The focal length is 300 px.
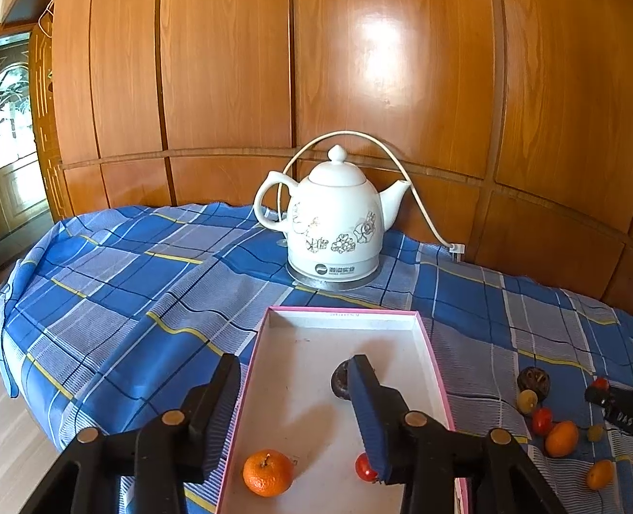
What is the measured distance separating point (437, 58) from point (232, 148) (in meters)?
0.478

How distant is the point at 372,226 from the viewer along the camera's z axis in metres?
0.411

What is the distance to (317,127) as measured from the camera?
21.64 inches

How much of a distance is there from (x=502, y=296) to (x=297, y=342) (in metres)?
0.363

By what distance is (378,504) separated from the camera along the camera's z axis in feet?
0.567

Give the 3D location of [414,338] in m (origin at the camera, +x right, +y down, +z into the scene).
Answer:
(0.121, 0.097, 0.340)

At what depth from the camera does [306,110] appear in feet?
1.767

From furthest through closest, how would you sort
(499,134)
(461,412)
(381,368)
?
(499,134) → (381,368) → (461,412)

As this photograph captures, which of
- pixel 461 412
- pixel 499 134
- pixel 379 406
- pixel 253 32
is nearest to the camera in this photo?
pixel 379 406

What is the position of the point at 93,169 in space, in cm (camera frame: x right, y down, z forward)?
(-81.6, -35.0, 83.9)

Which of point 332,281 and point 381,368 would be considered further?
point 332,281

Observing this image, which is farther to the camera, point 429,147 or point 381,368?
point 429,147

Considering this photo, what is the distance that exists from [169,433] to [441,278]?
0.477 meters

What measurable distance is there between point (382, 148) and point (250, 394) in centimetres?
46.8

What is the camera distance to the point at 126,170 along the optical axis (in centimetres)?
78.0

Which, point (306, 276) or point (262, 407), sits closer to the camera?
point (262, 407)

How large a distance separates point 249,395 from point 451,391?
0.707ft

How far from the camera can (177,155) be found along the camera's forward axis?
0.691m

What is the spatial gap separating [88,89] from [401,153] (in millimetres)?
1017

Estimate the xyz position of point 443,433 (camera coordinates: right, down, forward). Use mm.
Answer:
(37, 48, 66)

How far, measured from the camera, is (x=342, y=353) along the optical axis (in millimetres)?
324

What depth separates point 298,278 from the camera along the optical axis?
458 millimetres

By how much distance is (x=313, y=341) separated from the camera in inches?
13.40
